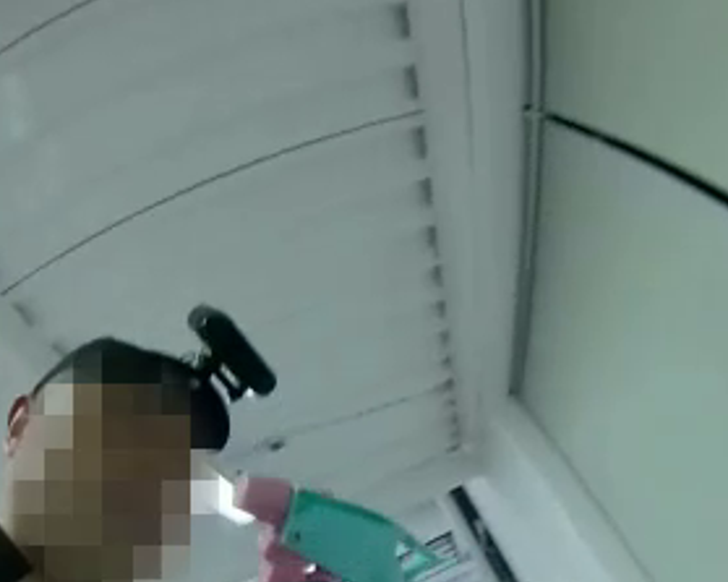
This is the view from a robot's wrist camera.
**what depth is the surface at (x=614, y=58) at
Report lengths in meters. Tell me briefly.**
About 0.95 m from the camera.

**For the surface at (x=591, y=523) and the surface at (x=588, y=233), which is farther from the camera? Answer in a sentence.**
I think the surface at (x=591, y=523).

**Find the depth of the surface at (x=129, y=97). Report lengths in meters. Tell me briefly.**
Roughly 1.26 m.

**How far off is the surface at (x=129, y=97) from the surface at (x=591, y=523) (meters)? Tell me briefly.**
Close to 2.82 m.

